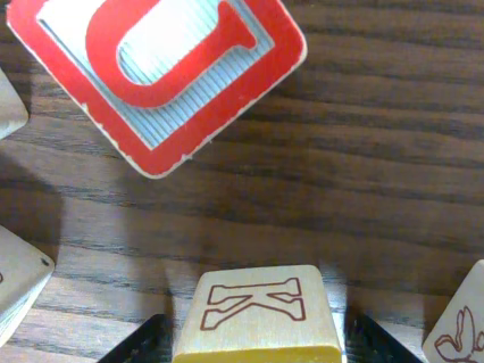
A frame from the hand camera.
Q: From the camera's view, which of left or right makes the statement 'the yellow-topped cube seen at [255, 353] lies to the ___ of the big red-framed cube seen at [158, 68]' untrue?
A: Left.
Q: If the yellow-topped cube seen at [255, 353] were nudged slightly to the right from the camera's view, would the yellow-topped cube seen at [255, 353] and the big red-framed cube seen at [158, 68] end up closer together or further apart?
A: Further apart.
